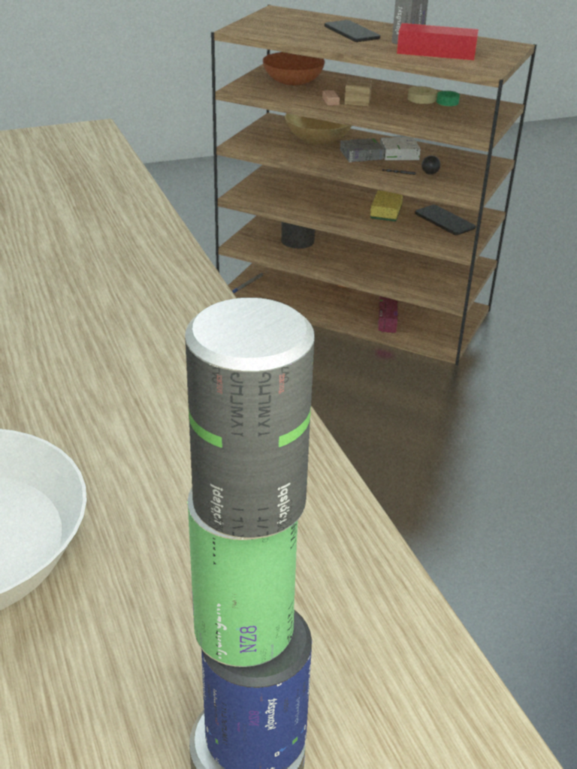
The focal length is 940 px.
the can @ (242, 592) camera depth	0.56 metres
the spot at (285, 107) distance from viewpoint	2.09 metres
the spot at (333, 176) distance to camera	2.13 metres
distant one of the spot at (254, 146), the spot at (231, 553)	the spot at (254, 146)
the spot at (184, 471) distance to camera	0.98 metres
